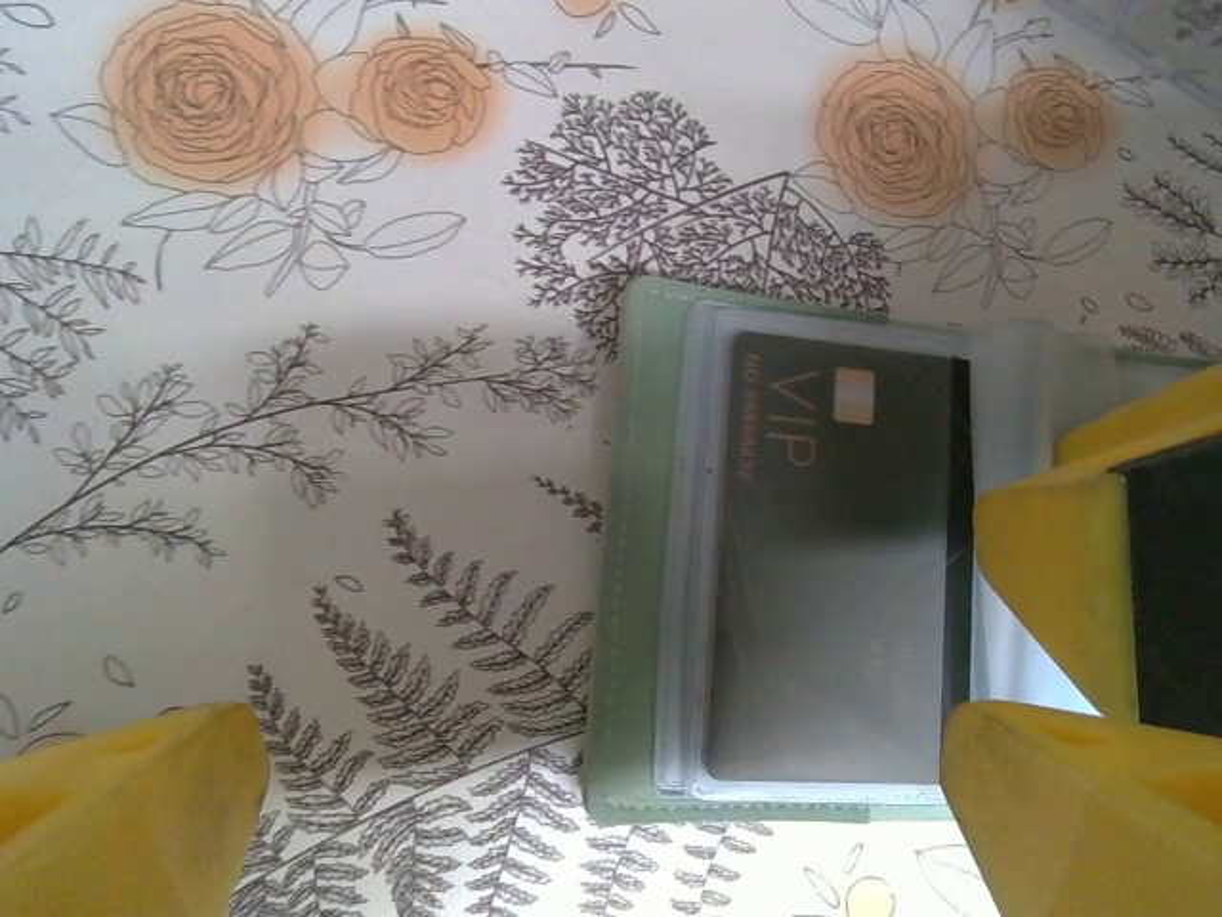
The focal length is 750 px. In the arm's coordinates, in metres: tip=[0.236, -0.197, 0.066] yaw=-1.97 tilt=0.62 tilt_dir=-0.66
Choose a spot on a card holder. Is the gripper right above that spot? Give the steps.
Card holder: pixel (640, 575)
Where the gripper would land: (582, 675)
Gap right in the image: about 0.011 m
Gap up in the image: about 0.019 m
Image right, in the arm's axes = (cos(yaw), sin(yaw)) = (cos(-1.97), sin(-1.97)) = (-0.389, -0.921)
Image up, in the arm's axes = (-sin(yaw), cos(yaw)) = (0.921, -0.389)
Move = gap right * image right + gap up * image up = 0.011 * (-0.389, -0.921) + 0.019 * (0.921, -0.389) = (0.013, -0.018) m
New position = tip + move = (0.236, -0.197) + (0.013, -0.018) = (0.249, -0.215) m
Distance to move = sqrt(0.013^2 + (-0.018)^2) = 0.022 m
Lined up (within 0.02 m)? 0.022 >= 0.02, so no
